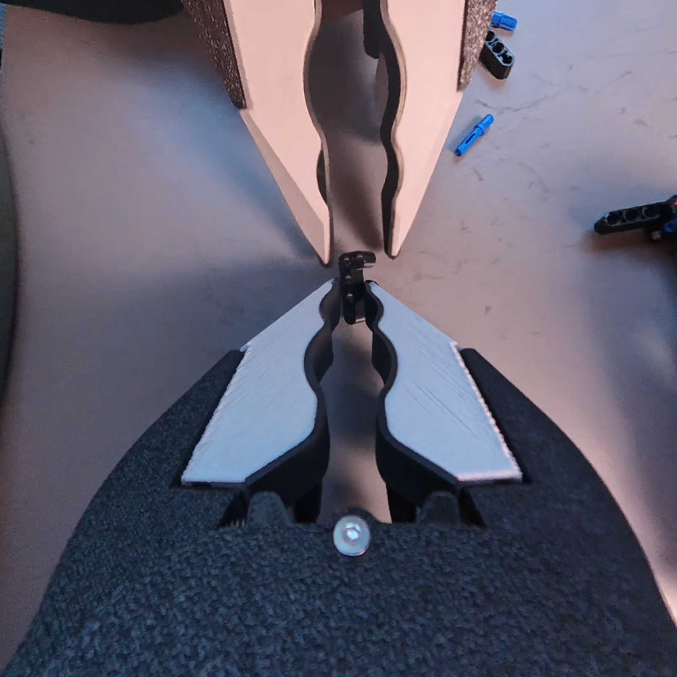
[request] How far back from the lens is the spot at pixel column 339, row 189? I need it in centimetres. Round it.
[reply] 16 centimetres
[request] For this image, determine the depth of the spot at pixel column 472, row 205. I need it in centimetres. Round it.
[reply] 16 centimetres
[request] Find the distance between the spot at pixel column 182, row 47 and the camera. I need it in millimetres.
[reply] 182 millimetres
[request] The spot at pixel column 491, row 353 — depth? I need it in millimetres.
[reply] 149 millimetres
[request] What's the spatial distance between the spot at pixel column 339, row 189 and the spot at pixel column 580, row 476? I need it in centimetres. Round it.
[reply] 15 centimetres
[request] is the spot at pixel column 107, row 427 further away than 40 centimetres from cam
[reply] no
